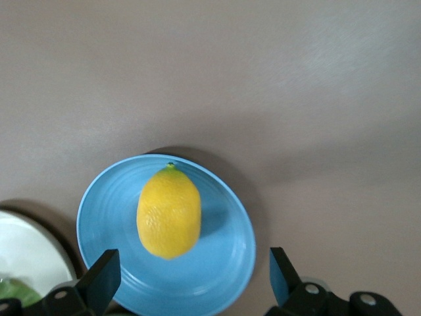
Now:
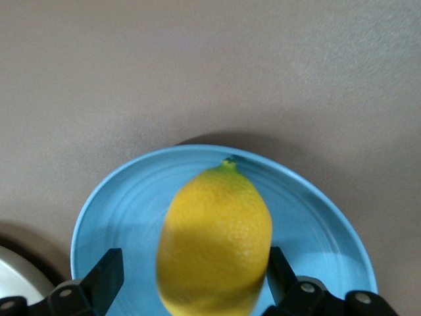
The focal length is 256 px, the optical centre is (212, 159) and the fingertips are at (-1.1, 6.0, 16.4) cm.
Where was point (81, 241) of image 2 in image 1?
[83, 218]
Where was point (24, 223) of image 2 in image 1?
[39, 200]
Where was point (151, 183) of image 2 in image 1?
[130, 176]
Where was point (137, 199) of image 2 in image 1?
[120, 187]
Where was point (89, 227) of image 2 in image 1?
[88, 208]
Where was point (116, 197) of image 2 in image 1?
[106, 186]
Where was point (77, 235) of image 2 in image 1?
[80, 215]
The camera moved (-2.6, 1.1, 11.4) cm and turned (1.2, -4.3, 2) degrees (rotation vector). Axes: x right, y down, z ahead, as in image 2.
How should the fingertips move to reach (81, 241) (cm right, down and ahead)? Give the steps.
Match in image 1: (83, 218)
Lens distortion: small
Corrected for the turn = (83, 218) rotated by (-1.2, 4.3, -2) degrees = (108, 226)
Disparity in x = 108 - 81 = 27 px
Pixels from centre = 108 - 212 = -104 px
Depth = (focal length * move right - pixels from centre * move ahead) / disparity = (256 * (-2.6) - (-104) * 11.4) / 27 = (-665.6 - (-1185.6)) / 27 = 520 / 27 = 19.3 cm
Right of the camera = (x - centre x) * depth / focal length = (81 - 212) * 19.3 / 256 = -9.9 cm
Down from the camera = (y - centre y) * depth / focal length = (241 - 159) * 19.3 / 256 = 6.2 cm
From the fingertips = (right, down, depth) - fingertips = (-9.9, 6.2, 19.3) - (-1.1, 6.0, 16.4) = (-8.8, 0.2, 2.9) cm
Between the fingers? no
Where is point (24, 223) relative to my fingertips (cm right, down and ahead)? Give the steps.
Match in image 1: (39, 200)
Lens distortion: small
Corrected for the turn = (39, 200) rotated by (-1.2, 4.3, -2) degrees = (67, 209)
Disparity in x = 67 - 24 = 43 px
Pixels from centre = 67 - 212 = -145 px
Depth = (focal length * move right - pixels from centre * move ahead) / disparity = (256 * (-2.6) - (-145) * 11.4) / 43 = (-665.6 - (-1653)) / 43 = 987.4 / 43 = 23.0 cm
Right of the camera ≈ -17.1 cm
Down from the camera ≈ 5.9 cm
From the fingertips = (right, down, depth) - fingertips = (-17.1, 5.9, 23.0) - (-1.1, 6.0, 16.4) = (-16.0, -0.1, 6.6) cm
Between the fingers? no
